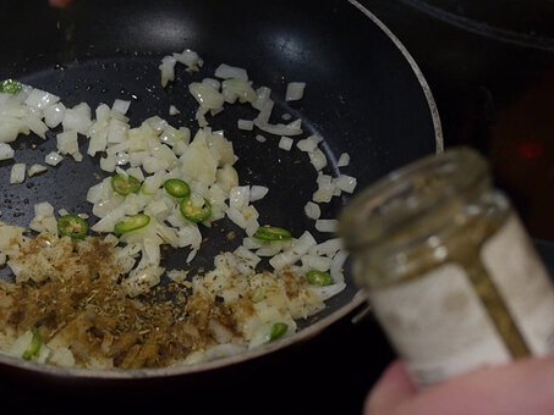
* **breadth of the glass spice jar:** 2 in
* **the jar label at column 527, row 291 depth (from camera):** 15 in
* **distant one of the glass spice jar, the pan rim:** The pan rim
